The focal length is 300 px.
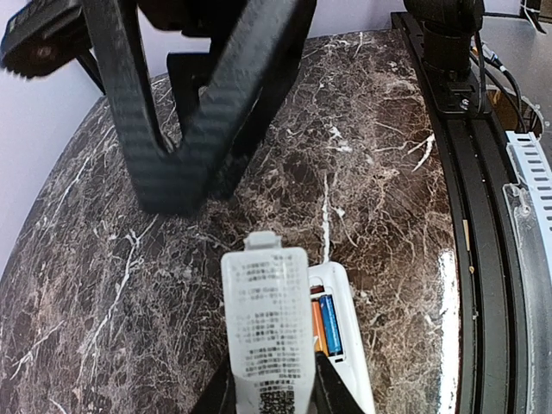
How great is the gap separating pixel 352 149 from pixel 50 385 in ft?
1.501

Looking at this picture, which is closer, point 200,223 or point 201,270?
point 201,270

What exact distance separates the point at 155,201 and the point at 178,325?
22.4 cm

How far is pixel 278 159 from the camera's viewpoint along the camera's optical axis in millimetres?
321

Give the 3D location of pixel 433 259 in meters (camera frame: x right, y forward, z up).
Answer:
(0.133, 0.212, -0.041)

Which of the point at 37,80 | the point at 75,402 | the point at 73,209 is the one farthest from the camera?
the point at 37,80

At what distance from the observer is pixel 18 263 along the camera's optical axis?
39.8 centimetres

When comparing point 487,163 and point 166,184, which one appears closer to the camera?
point 166,184

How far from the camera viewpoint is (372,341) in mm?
196

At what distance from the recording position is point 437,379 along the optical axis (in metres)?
0.164

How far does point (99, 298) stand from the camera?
297 mm

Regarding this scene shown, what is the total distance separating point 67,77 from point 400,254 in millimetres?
809

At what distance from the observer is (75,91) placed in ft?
2.008

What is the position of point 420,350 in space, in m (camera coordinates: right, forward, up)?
(0.111, 0.179, -0.104)

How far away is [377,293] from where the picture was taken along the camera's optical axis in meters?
0.214

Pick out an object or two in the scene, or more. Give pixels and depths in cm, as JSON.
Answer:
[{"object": "white battery cover", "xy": [266, 328], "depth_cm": 7.4}, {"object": "black rail", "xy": [466, 216], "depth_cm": 22.3}]

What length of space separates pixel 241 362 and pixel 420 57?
427 millimetres

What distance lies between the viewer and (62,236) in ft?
1.260
